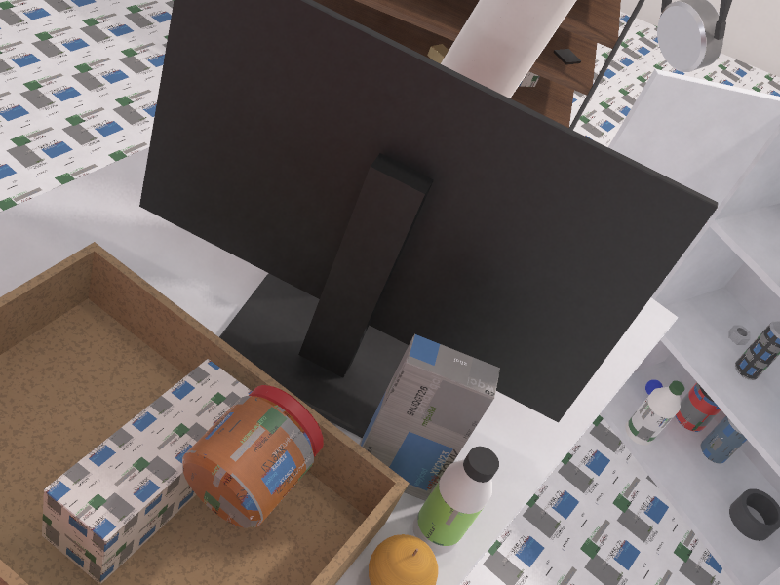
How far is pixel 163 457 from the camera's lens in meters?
0.81

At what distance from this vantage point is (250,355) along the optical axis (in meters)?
1.00

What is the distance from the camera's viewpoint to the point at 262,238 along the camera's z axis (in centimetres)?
97.8

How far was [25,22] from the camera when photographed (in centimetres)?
247.9

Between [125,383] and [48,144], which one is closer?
[125,383]

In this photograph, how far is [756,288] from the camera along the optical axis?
2.07m

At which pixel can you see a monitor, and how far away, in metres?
(399, 209), 0.859 metres

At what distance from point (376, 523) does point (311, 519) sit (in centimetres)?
8.8

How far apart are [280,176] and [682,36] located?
1.774 feet

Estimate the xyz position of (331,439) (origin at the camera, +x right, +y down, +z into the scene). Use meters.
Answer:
(-0.055, 0.138, 0.891)

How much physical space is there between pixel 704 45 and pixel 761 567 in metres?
1.28

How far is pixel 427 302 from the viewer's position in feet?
3.12

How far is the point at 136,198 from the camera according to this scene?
112.7cm

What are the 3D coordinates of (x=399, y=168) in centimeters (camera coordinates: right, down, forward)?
(0.8, -11.2, 85.4)

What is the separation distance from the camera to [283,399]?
2.643 feet

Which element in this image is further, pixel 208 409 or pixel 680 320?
pixel 680 320

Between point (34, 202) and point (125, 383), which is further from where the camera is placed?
point (34, 202)

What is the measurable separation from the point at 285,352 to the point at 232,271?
0.13m
